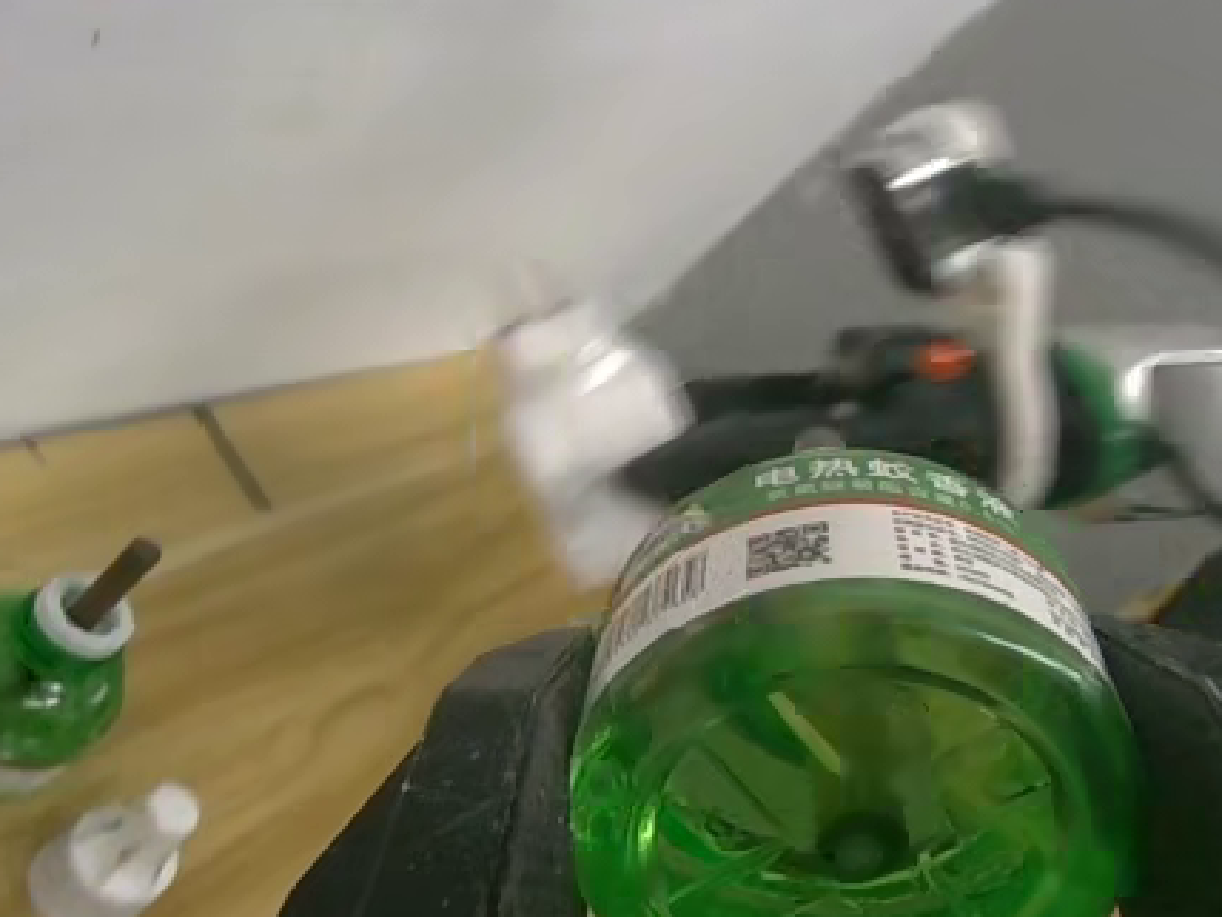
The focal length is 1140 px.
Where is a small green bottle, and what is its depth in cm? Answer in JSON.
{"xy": [4, 693], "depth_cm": 26.9}
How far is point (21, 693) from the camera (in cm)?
26.9
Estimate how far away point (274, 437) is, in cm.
44.6
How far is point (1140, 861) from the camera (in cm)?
8.4
